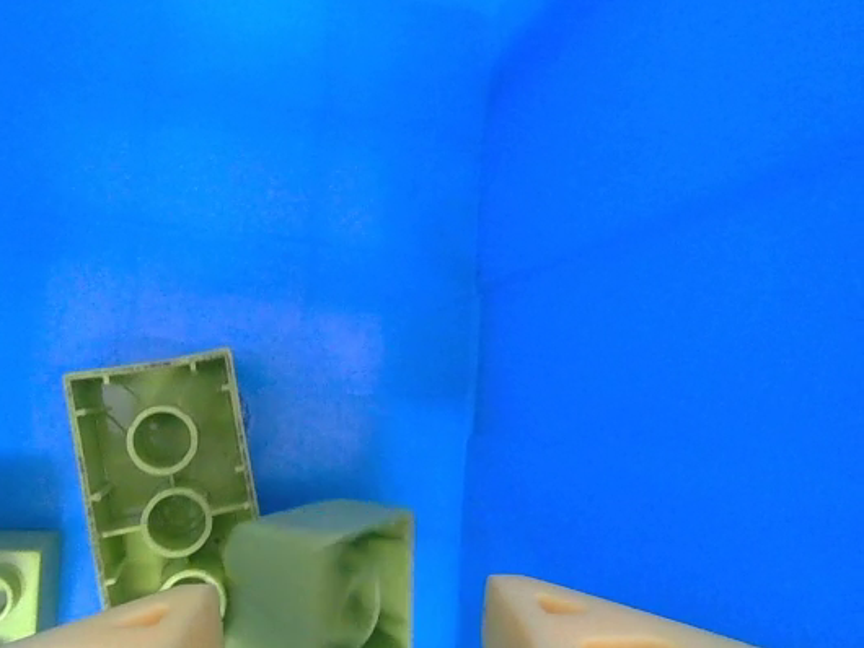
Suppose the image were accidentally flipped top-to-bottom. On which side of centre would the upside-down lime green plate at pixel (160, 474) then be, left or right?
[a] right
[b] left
b
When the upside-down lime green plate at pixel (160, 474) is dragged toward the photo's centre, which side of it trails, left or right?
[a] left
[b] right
a
